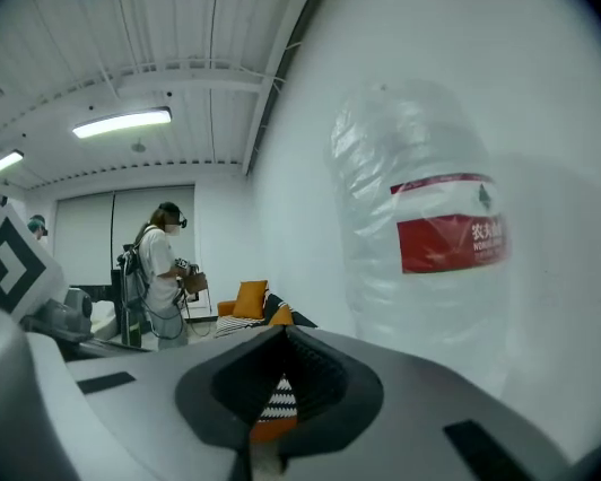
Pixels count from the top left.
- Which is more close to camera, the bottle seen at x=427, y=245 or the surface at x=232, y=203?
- The bottle seen at x=427, y=245, it seems.
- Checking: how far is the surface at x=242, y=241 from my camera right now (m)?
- It's 2.794 meters away.
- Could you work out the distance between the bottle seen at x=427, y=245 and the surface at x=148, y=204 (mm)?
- Somewhere around 3673 millimeters.
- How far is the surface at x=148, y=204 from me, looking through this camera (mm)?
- 2395 millimeters from the camera.
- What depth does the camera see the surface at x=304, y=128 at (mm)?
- The depth is 1023 millimeters.
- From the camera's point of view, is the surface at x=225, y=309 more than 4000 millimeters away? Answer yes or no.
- no
